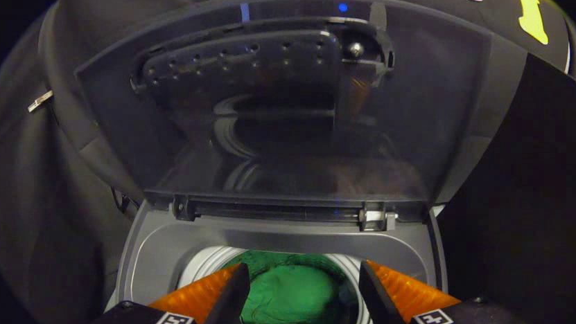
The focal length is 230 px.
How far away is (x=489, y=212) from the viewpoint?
6.44 inches

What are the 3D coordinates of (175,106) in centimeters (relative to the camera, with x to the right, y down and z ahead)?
(-9.1, -5.2, 16.3)

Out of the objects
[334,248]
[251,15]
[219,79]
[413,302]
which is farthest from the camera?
[334,248]

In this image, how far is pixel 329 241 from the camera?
0.226 metres

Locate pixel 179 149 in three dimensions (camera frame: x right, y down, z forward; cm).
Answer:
(-10.3, -1.5, 19.9)

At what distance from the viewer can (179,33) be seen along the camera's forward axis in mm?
118

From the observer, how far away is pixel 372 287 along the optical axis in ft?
0.348

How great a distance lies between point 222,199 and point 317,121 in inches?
5.80

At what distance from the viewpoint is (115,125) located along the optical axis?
18.3 centimetres

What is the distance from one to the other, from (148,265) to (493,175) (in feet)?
1.421

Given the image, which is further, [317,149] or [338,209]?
[338,209]

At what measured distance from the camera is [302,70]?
13.5cm

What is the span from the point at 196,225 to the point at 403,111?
10.00 inches

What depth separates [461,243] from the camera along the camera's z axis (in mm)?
200

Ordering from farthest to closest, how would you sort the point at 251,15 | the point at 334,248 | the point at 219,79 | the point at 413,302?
the point at 334,248, the point at 219,79, the point at 251,15, the point at 413,302

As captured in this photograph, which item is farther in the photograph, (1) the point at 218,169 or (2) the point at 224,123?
(1) the point at 218,169

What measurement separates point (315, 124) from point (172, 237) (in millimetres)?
244

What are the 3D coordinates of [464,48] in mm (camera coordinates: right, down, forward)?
(125, -101, 107)

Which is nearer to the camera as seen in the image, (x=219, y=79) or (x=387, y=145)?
(x=219, y=79)

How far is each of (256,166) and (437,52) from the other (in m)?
0.188

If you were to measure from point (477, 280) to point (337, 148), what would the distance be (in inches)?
9.15

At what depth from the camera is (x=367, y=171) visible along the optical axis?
0.672ft

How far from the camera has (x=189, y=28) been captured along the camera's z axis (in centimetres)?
11.6
